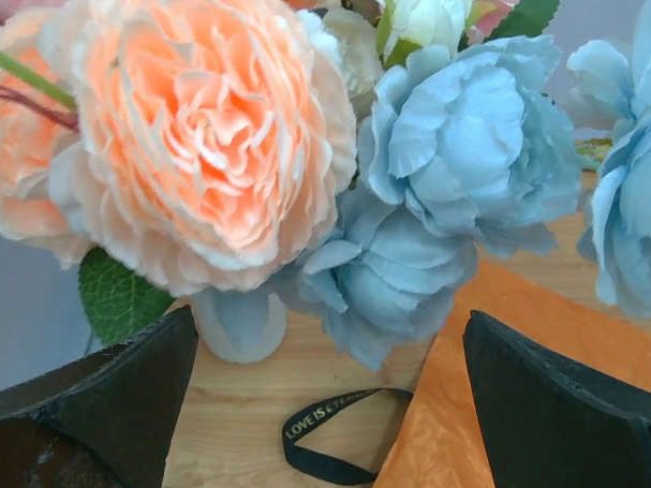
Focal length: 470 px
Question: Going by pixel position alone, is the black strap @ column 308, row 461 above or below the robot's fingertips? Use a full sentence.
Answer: The black strap @ column 308, row 461 appears below the robot's fingertips in the picture.

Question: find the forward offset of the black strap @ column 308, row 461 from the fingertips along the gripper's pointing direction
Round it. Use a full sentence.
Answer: The approach-axis offset between the TCP and the black strap @ column 308, row 461 is 6 centimetres.

